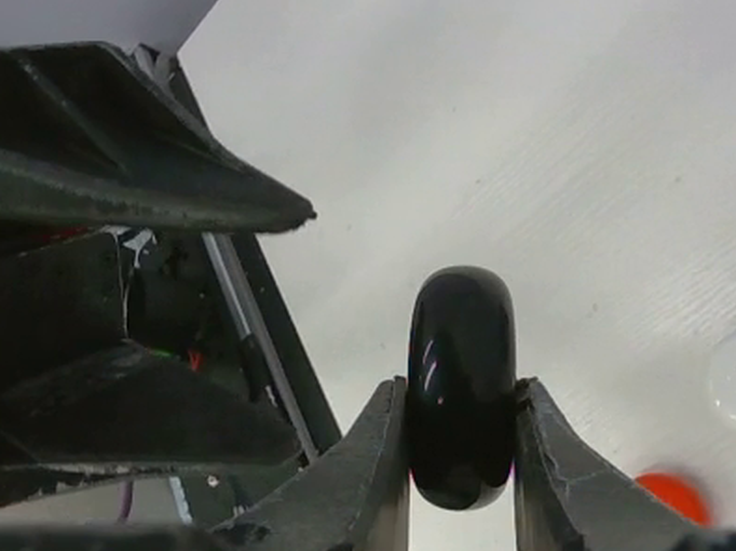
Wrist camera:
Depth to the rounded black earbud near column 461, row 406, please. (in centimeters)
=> Roughly 12.6 centimeters from the viewpoint.
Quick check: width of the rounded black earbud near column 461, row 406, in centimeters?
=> Around 1.9 centimeters, I'd say.
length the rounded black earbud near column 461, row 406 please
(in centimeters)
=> 4.5 centimeters.
